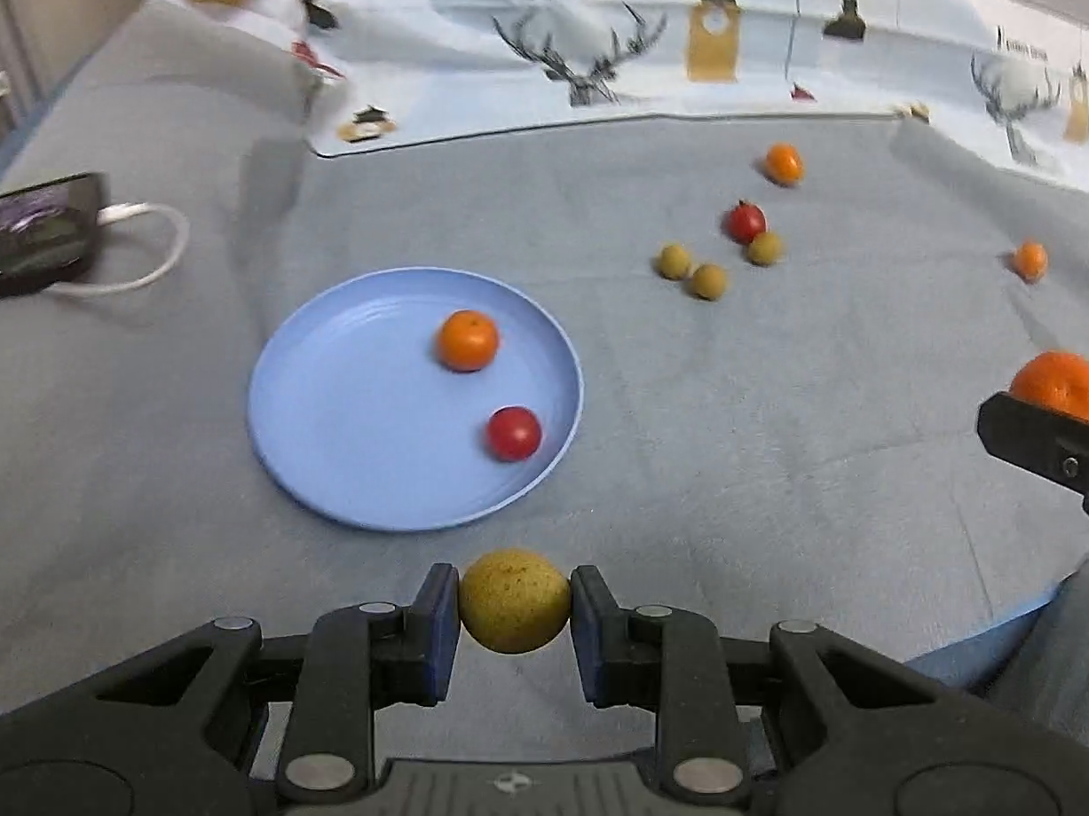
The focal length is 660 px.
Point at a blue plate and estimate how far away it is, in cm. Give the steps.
Position in the image: (361, 426)
Endpoints: (249, 400), (582, 400)
Apparent span = 582 − 249 = 333 px
Physical span ≈ 19.5 cm
Depth = focal length × physical span / apparent span = 660 × 19.5 / 333 = 38.6 cm
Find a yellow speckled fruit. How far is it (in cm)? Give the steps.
Position in the image: (515, 598)
Endpoints: (514, 548), (514, 653)
Apparent span = 653 − 548 = 105 px
Physical span ≈ 2.3 cm
Depth = focal length × physical span / apparent span = 660 × 2.3 / 105 = 14.5 cm
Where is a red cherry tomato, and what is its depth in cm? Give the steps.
Position in the image: (515, 434)
Endpoints: (514, 406), (514, 460)
Apparent span = 460 − 406 = 54 px
Physical span ≈ 3.0 cm
Depth = focal length × physical span / apparent span = 660 × 3.0 / 54 = 36.7 cm
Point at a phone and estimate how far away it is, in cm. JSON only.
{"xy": [21, 242], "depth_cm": 24.3}
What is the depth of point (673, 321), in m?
0.456
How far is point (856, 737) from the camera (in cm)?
6.2
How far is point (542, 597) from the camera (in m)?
0.132
